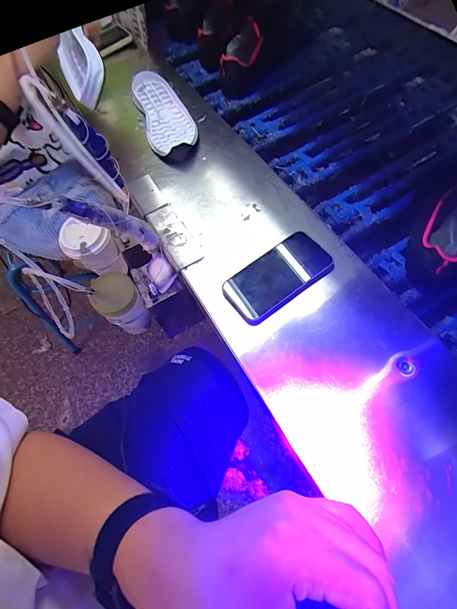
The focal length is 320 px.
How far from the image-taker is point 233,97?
742mm

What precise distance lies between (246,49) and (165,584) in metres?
0.883

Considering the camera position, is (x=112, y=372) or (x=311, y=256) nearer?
(x=311, y=256)

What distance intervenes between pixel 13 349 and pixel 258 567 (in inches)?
60.76

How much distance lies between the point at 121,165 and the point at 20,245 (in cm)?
32.8

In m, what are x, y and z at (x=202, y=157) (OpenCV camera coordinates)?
(-0.052, -0.291, 0.626)

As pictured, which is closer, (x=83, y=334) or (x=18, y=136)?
(x=18, y=136)

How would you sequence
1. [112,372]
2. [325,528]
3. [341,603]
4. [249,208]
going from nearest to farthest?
[341,603] → [325,528] → [249,208] → [112,372]

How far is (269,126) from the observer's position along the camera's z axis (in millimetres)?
711

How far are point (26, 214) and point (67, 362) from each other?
78.1 centimetres

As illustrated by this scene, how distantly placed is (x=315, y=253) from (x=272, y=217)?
107 mm

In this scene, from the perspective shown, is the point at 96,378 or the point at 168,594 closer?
the point at 168,594

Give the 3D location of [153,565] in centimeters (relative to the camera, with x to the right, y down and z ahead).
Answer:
(-4.6, 15.8, 19.1)

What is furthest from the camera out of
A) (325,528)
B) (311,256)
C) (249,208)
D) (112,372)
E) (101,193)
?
(112,372)

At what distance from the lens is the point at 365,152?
64.3 centimetres

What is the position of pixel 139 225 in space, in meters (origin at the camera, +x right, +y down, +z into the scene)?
(-0.135, -0.120, 0.481)

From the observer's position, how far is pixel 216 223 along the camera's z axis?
54.6 centimetres

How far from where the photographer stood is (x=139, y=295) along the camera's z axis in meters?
0.562

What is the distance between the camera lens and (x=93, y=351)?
131.4cm

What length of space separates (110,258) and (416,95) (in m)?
0.753

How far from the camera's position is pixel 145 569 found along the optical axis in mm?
193

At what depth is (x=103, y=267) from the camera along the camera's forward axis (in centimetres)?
64.2

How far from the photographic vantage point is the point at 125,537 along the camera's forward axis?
208mm
